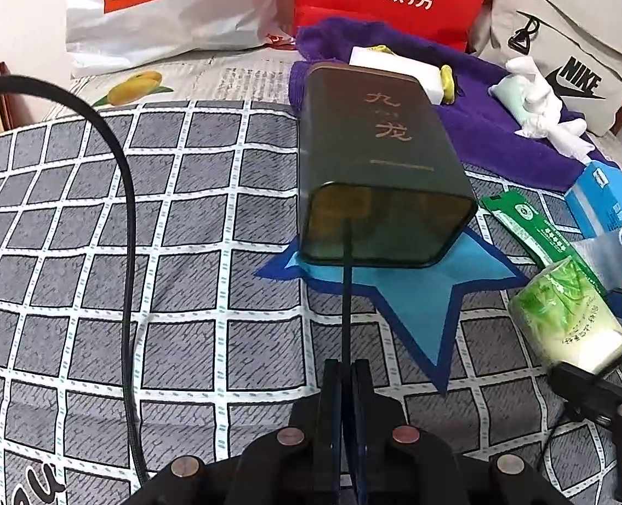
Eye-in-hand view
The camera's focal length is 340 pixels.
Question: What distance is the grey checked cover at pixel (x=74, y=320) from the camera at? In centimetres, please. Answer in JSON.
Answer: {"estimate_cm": 14.5}

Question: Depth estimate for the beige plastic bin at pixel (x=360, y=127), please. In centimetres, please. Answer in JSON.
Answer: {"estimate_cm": null}

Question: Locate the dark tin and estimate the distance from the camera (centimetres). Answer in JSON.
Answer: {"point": [376, 177], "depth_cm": 13.7}

